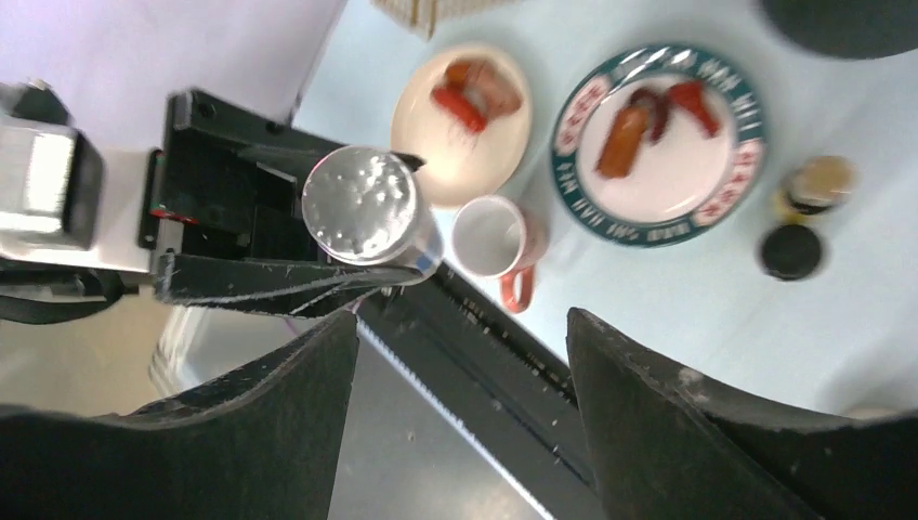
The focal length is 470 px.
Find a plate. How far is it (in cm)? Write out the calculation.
Pixel: (655, 208)
Endpoints: (603, 62), (712, 226)
Size in pixels = sqrt((712 - 603)^2 + (226 - 62)^2) = 197 px
Real size: about 19.9 cm
Depth = focal length * real size / size in pixels = 470 * 19.9 / 197 = 47.5 cm
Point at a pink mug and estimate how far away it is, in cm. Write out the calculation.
Pixel: (498, 235)
Endpoints: (477, 275), (531, 217)
Size in pixels = sqrt((531 - 477)^2 + (275 - 217)^2) = 79 px
Real size: about 7.9 cm
Depth = focal length * real size / size in pixels = 470 * 7.9 / 79 = 47.0 cm
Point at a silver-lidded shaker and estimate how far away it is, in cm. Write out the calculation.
Pixel: (368, 217)
Endpoints: (338, 149), (389, 265)
Size in pixels = sqrt((389 - 338)^2 + (265 - 149)^2) = 127 px
Real size: about 6.2 cm
Depth = focal length * real size / size in pixels = 470 * 6.2 / 127 = 22.9 cm
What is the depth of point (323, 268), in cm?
23.4
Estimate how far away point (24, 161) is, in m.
0.159
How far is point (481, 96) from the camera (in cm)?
56.1
